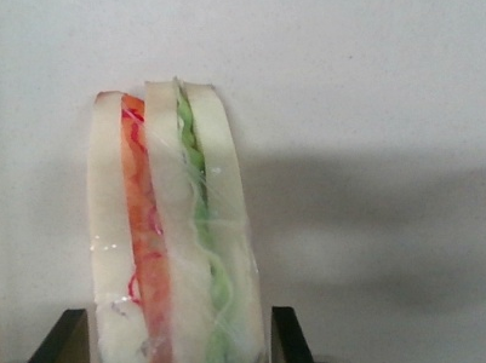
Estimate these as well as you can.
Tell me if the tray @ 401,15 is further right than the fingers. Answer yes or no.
yes
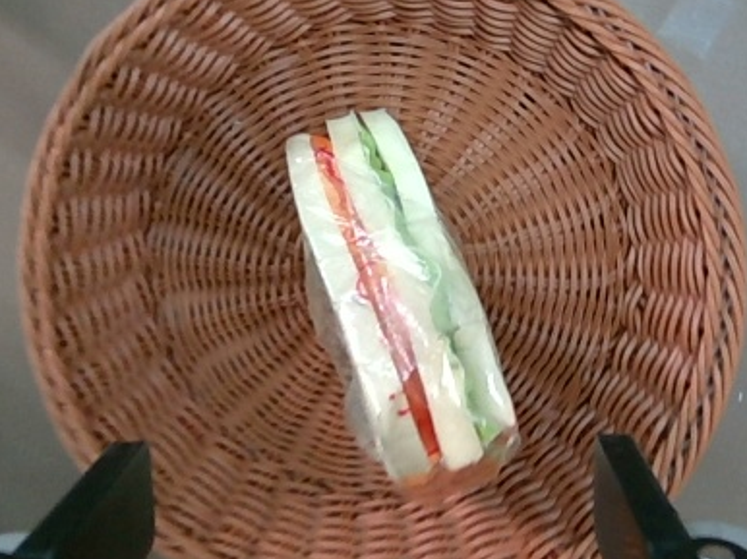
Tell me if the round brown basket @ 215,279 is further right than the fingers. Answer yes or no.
no
